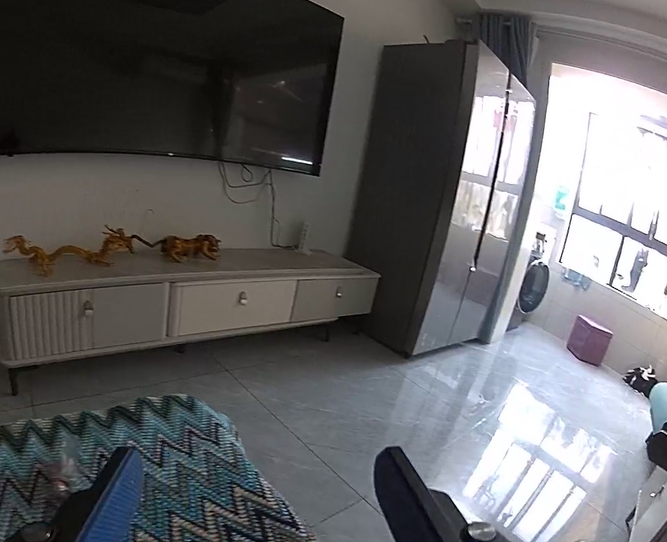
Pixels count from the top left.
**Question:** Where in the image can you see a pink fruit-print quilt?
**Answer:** No pink fruit-print quilt in this image.

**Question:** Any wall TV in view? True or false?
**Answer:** True.

